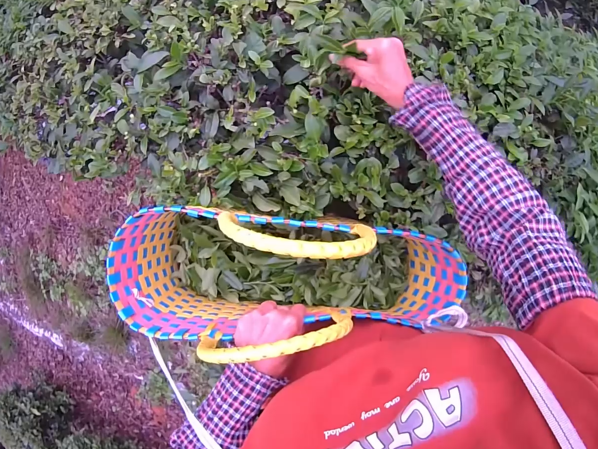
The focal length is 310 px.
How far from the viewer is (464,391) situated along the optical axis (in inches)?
6.69

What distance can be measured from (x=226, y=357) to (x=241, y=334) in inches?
4.14

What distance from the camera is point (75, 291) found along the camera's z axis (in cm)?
145.9

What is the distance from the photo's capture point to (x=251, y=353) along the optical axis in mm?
227

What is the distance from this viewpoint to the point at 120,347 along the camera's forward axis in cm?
133.2

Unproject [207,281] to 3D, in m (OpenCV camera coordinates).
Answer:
(-0.155, 0.094, 0.494)

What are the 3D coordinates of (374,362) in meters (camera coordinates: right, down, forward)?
(0.065, 0.119, 0.241)

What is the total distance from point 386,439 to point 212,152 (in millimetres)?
422

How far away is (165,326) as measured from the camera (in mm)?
384

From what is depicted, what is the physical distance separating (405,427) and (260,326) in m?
0.205

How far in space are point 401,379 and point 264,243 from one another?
0.155 m

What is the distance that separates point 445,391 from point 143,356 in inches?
67.39

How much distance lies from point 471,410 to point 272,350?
0.159 meters

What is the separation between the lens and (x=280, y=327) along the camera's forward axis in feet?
1.059

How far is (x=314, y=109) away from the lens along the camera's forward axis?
39.0cm

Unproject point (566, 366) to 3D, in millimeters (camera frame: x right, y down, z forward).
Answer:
(183, 90, 132)

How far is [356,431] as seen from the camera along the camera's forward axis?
0.599ft

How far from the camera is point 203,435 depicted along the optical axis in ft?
0.905
